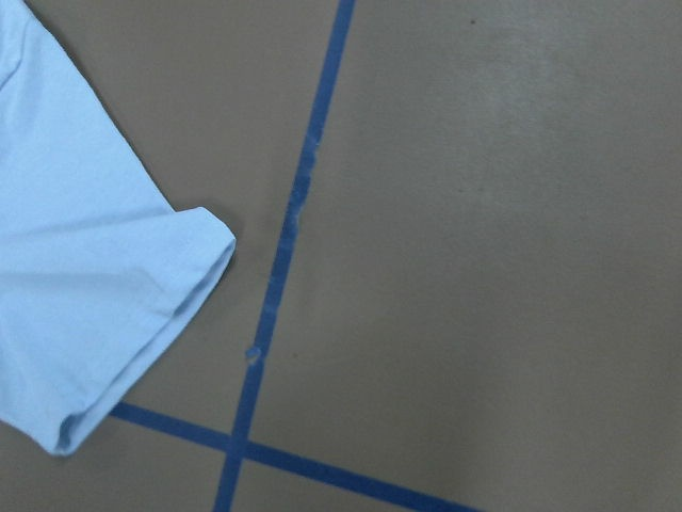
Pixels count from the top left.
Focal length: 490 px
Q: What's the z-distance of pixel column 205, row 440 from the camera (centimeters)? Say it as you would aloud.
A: twenty-eight centimetres
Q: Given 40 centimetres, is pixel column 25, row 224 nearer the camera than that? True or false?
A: true
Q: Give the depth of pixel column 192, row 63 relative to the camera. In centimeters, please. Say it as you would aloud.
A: thirty-one centimetres
